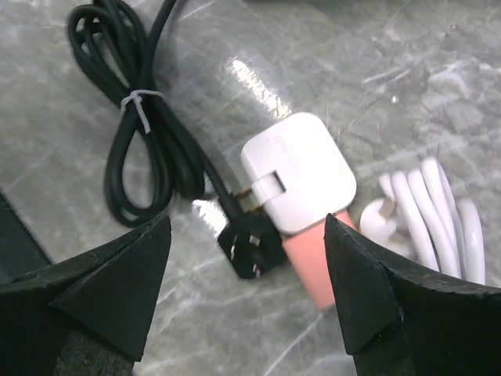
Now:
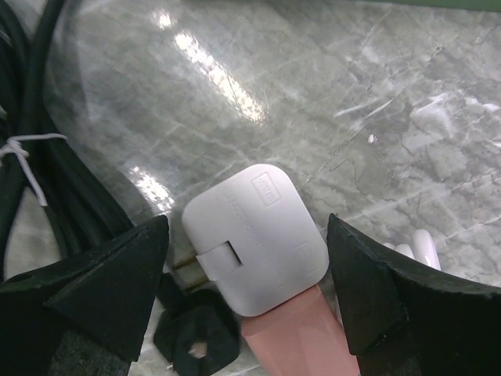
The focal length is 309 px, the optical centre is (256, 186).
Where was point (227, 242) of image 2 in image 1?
[274, 172]
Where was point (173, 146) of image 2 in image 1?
[237, 107]
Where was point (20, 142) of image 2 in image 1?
[138, 93]
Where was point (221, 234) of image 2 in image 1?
[270, 166]
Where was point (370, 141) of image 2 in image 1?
[393, 101]
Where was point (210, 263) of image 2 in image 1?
[260, 189]
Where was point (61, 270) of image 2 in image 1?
on the gripper
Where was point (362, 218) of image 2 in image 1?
[387, 164]
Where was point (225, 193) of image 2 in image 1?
[273, 134]
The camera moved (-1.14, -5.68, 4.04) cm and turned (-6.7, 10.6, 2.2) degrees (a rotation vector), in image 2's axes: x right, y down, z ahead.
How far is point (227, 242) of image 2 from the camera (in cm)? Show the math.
Same point in image 1: (274, 172)
Lens distortion: small
With the camera's turn undone = (274, 172) rotated by (6.7, -10.6, -2.2) degrees = (215, 136)
Shift in y = 136 - 242 = -106 px
Pixels from centre = 136 - 186 = -50 px
Depth = (focal length * move down - pixels from centre * move ahead) / shift = (309 * (-5.68) - (-50) * 4.04) / (-106) = (-1755.12 - (-202)) / (-106) = -1553.12 / (-106) = 14.7 cm
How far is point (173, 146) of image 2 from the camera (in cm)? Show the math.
Same point in image 1: (237, 107)
Lens distortion: small
With the camera's turn undone = (237, 107) rotated by (6.7, -10.6, -2.2) degrees = (172, 66)
Shift in y = 66 - 146 = -80 px
Pixels from centre = 66 - 186 = -120 px
Depth = (focal length * move down - pixels from centre * move ahead) / shift = (309 * (-5.68) - (-120) * 4.04) / (-80) = (-1755.12 - (-484.8)) / (-80) = -1270.32 / (-80) = 15.9 cm
